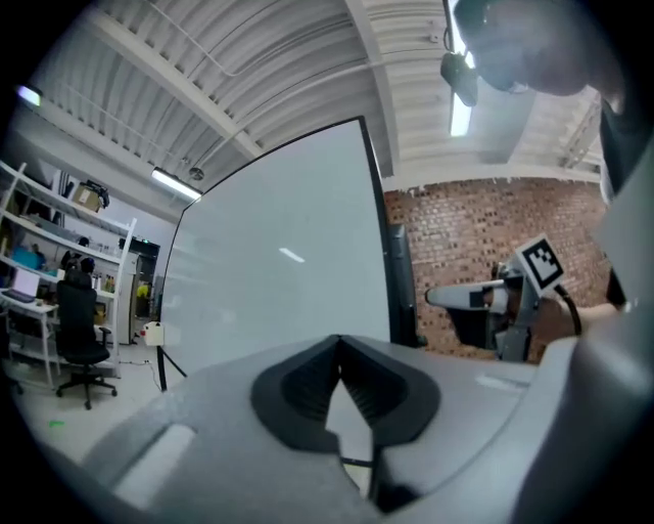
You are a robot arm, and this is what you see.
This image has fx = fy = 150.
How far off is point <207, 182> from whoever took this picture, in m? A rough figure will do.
1.66
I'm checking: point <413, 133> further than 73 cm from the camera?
Yes.
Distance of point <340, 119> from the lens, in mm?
1111
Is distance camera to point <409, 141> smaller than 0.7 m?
No.
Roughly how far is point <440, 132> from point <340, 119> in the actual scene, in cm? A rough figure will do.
104
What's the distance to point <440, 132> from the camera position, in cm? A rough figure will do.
110
